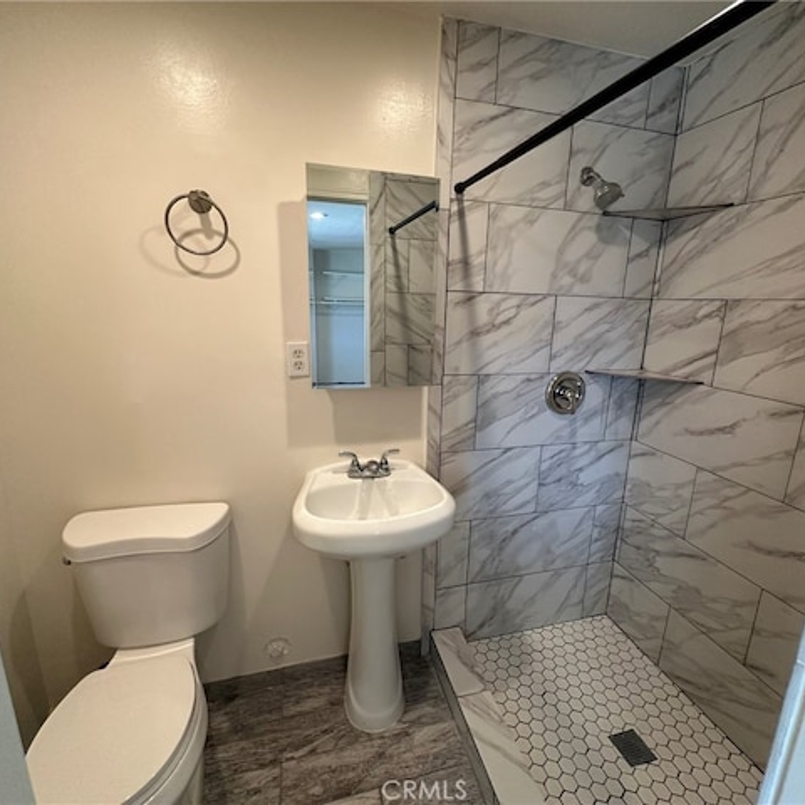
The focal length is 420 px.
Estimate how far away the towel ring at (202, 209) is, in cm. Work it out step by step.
Edges: (196, 189), (196, 256)
Real span ≈ 20.1 cm
Span in pixels = 256 − 189 = 67 px
Depth = focal length × real span / span in pixels = 420 × 20.1 / 67 = 126.0 cm
